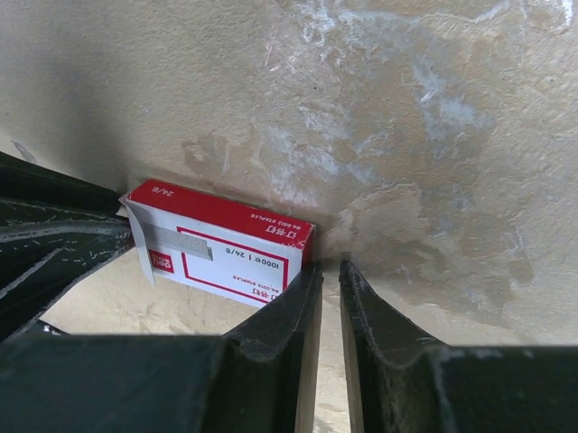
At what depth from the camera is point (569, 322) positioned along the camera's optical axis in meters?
0.13

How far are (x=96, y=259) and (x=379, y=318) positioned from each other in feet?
0.38

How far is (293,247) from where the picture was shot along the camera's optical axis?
131 millimetres

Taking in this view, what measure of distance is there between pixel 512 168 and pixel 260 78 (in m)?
0.08

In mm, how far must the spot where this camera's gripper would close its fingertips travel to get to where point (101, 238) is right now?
83

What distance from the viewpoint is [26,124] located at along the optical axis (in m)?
0.16

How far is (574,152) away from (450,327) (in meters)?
0.08

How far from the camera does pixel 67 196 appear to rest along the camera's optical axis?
0.479 ft

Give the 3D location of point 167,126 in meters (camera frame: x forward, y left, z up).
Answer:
(0.140, 0.041, 0.031)

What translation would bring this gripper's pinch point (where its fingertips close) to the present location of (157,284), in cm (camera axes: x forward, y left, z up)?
(5.2, 7.8, -0.5)

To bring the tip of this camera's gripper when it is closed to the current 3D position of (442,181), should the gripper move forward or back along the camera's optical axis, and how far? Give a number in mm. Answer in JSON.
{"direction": "back", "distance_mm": 33}

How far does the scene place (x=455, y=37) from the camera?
92mm

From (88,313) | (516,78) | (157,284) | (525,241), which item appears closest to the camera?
(516,78)

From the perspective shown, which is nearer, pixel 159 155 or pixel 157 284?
pixel 159 155

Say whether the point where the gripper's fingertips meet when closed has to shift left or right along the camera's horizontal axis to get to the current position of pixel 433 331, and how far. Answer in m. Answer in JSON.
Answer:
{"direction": "right", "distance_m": 0.044}

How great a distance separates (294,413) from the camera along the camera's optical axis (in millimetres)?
74

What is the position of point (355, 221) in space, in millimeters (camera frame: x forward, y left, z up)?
(134, -23, -2)

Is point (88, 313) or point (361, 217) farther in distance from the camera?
point (88, 313)

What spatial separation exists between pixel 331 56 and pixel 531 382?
0.10m

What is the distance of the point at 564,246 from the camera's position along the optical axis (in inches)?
4.39

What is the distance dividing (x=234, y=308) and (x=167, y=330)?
0.06m

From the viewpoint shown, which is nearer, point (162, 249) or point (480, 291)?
point (480, 291)

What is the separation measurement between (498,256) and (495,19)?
7.2 cm

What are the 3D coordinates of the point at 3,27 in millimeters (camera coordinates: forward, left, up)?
(140, 94, 62)

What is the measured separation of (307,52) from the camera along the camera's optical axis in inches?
4.23

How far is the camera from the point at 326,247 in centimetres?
14.6

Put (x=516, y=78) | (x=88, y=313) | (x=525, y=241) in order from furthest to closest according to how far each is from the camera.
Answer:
(x=88, y=313)
(x=525, y=241)
(x=516, y=78)
